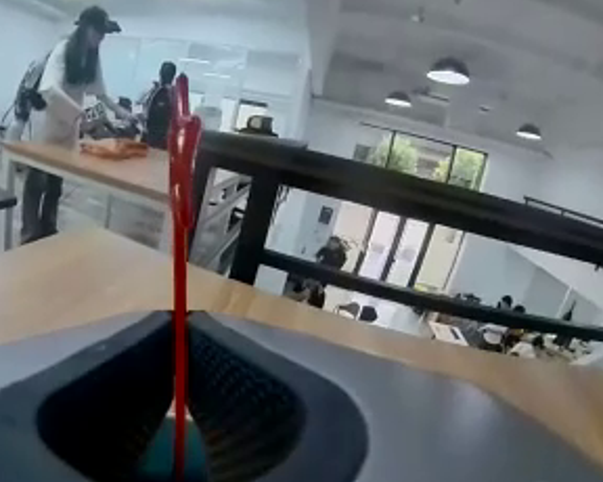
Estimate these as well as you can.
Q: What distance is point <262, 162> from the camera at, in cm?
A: 65
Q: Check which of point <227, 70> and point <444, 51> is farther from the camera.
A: point <444, 51>
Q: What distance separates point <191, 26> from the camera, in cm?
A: 470
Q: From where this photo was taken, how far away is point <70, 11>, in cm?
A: 411
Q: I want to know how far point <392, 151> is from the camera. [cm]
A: 779
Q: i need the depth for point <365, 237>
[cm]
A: 913
